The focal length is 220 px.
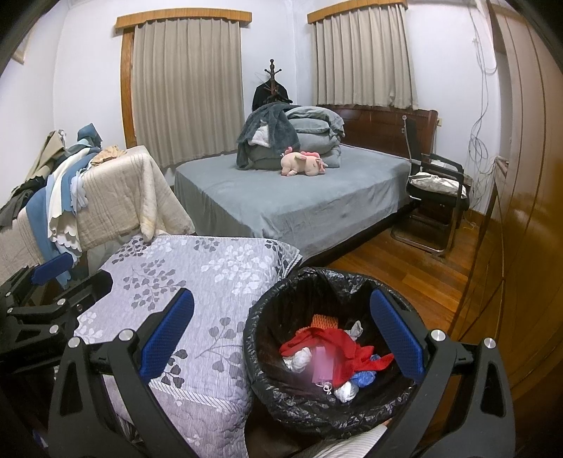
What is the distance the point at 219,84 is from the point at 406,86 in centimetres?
224.4

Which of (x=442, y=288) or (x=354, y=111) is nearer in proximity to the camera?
(x=442, y=288)

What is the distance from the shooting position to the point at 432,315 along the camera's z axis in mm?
863

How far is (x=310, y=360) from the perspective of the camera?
14.35 inches

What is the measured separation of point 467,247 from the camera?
4.301ft

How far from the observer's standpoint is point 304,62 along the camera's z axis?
8.418ft

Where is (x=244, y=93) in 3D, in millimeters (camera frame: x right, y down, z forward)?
(-524, -1919, 2545)

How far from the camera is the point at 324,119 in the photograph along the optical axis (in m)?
1.420

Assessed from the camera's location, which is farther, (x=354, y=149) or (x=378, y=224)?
(x=354, y=149)

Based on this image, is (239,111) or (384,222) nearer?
(384,222)

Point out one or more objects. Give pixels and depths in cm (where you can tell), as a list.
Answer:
- chair [436, 197]: 115.2 cm
- quilt-covered desk [210, 282]: 49.4 cm
- wardrobe [528, 211]
- bed [299, 207]: 99.0 cm
- trash [334, 356]: 37.0 cm
- bin [327, 416]

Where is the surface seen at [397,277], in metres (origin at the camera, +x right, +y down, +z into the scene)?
(0.690, 0.280, 1.149)

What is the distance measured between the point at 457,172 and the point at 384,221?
0.707 m

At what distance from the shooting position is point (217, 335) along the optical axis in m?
0.357

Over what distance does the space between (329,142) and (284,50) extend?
2.413m

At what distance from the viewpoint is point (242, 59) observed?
226.5 centimetres

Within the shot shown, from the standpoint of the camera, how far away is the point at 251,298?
43.7 cm

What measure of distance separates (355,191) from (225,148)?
210.7 centimetres
